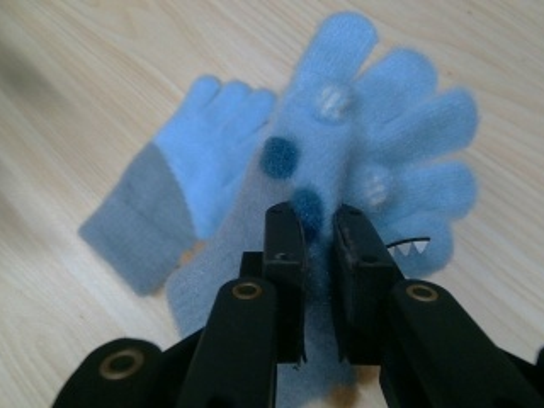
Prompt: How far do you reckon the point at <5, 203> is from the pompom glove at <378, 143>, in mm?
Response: ~231 millimetres

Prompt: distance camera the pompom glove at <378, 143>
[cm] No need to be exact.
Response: ~10 centimetres

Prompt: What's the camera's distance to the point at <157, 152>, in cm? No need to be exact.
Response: ~21 centimetres

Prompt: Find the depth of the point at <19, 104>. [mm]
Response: ~244 millimetres

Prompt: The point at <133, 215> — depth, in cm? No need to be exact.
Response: ~20 centimetres

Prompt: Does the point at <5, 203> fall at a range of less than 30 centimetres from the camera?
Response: Yes

